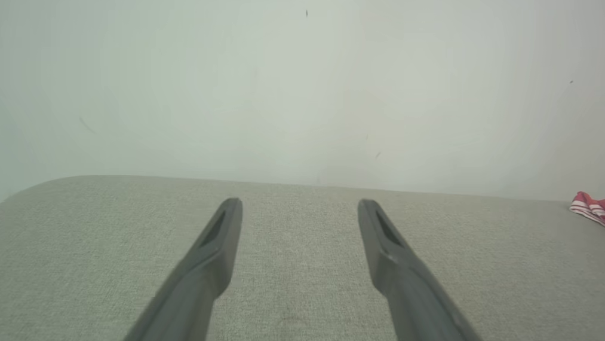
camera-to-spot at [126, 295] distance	21.7 cm
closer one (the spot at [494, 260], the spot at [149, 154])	the spot at [494, 260]
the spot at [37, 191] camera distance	36.2 cm
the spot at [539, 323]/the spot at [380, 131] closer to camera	the spot at [539, 323]
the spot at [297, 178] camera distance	63.4 cm
